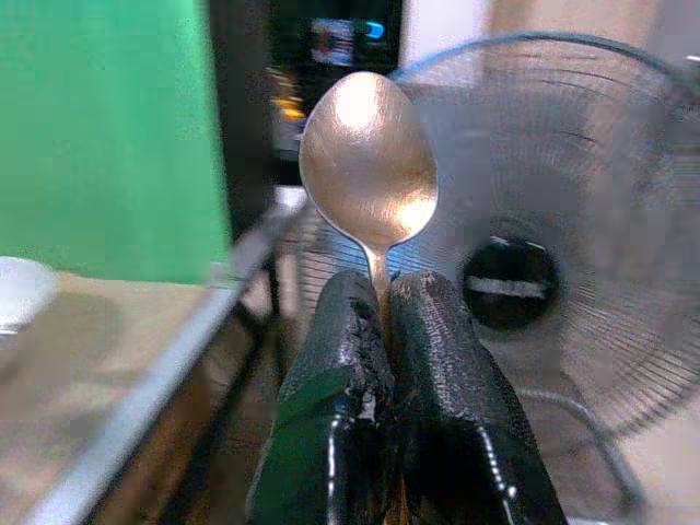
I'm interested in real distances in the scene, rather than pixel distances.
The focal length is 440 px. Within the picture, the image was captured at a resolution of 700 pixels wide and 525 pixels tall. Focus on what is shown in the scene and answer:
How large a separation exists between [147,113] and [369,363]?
391mm

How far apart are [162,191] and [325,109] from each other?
13.06 inches

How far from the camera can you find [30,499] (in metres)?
0.248

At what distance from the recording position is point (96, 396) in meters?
0.319

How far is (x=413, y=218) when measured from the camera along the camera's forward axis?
12.8 cm

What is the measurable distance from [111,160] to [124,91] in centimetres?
6.6

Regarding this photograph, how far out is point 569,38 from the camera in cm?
37.8

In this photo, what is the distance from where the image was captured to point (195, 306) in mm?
427

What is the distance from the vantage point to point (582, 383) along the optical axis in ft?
1.483

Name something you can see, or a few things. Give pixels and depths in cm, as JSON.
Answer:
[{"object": "spoon", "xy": [366, 164], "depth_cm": 12.9}]

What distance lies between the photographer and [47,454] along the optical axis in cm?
27.3

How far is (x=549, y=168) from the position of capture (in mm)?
412

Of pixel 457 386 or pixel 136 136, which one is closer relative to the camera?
pixel 457 386

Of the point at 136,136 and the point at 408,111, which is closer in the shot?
the point at 408,111

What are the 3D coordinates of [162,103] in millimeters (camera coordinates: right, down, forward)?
(-158, -133, 377)

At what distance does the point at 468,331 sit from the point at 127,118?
0.403m

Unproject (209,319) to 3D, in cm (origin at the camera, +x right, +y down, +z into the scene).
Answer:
(-12.8, 5.6, 41.0)

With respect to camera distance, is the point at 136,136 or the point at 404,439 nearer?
the point at 404,439
